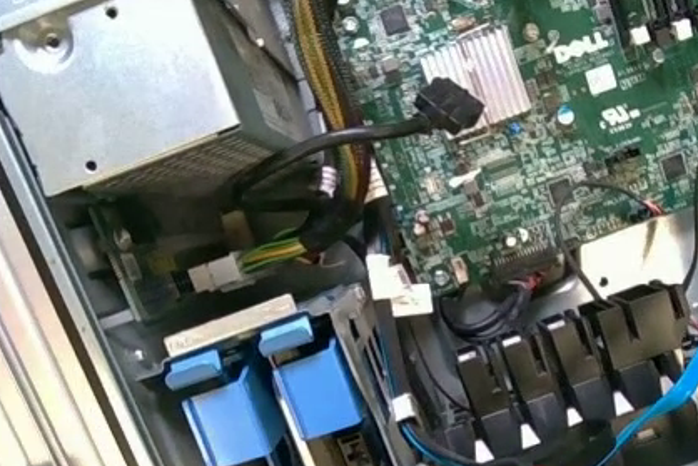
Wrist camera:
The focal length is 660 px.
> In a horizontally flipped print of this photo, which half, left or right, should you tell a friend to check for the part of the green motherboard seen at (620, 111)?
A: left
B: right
A
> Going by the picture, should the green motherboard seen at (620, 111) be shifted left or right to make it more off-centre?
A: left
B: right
B
